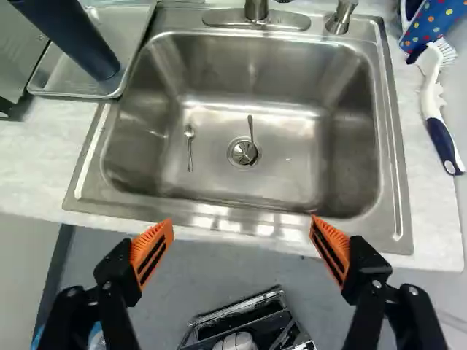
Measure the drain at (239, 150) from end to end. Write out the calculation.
Physical size: about 11.2 cm
Edges: (231, 141), (253, 165)
Apparent size = sqrt((253 - 231)^2 + (165 - 141)^2) = 33 px
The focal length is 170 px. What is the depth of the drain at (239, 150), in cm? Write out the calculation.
Distance = focal length * physical size / apparent size = 170 * 11.2 / 33 = 57.7 cm
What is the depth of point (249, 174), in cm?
55.8
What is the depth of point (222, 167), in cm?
56.8
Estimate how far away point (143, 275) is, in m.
0.129
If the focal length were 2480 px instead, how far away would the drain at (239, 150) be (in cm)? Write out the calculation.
Distance = focal length * physical size / apparent size = 2480 * 11.2 / 33 = 841.7 cm
